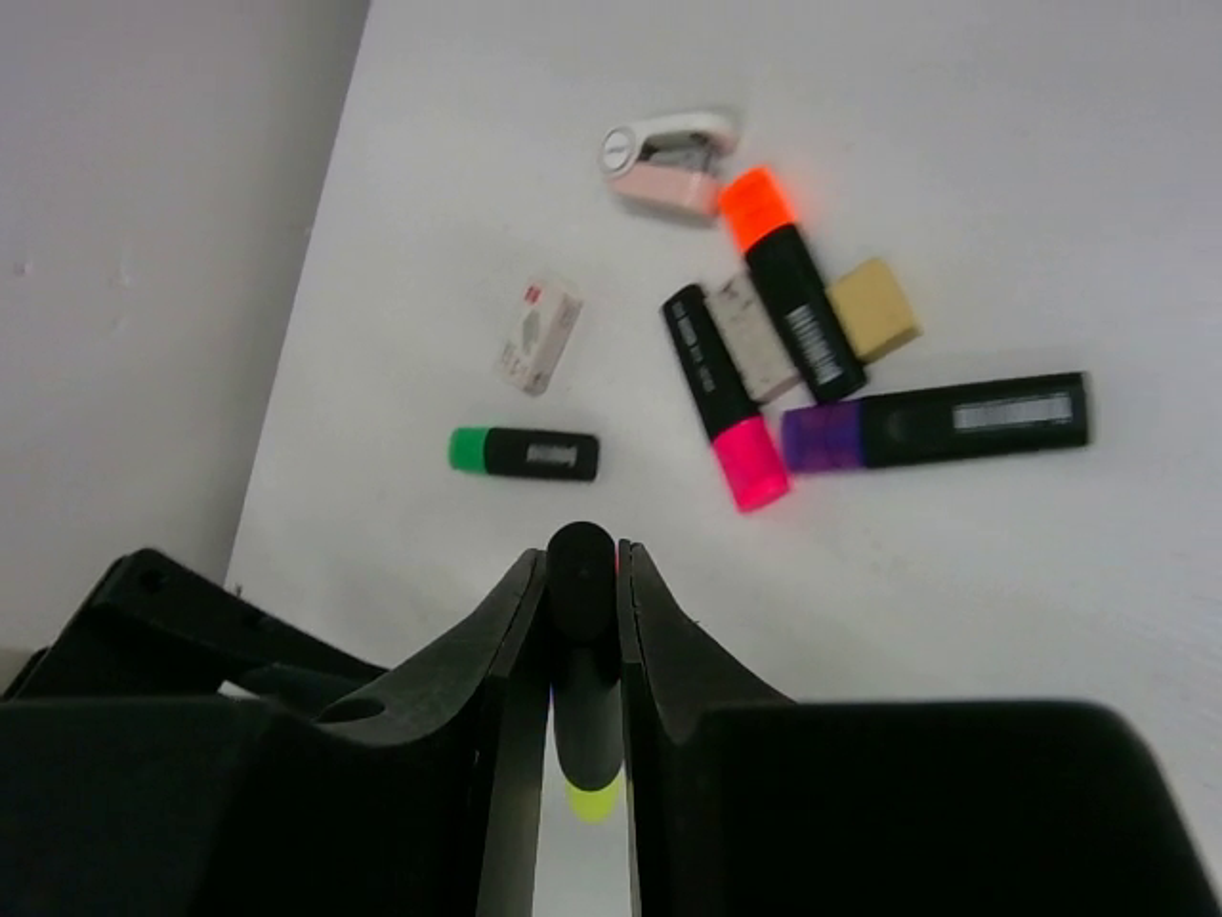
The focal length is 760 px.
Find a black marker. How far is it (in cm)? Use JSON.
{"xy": [482, 449], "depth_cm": 41.6}
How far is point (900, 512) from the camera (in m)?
0.28
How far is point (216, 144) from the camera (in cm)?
59.3
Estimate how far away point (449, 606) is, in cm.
45.2
